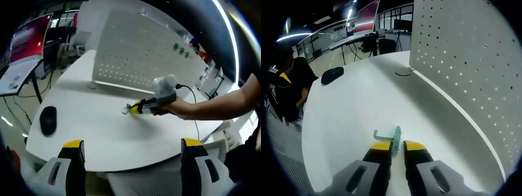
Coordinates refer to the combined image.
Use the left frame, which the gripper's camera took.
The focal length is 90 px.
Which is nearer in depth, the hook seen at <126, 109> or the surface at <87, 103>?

The surface at <87, 103>

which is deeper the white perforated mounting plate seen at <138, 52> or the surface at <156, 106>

The white perforated mounting plate seen at <138, 52>

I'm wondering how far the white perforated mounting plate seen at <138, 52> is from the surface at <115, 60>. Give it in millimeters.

109 mm

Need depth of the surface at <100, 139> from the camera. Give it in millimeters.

220 mm

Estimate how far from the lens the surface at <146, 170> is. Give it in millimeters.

190 mm

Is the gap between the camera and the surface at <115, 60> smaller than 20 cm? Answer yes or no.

No

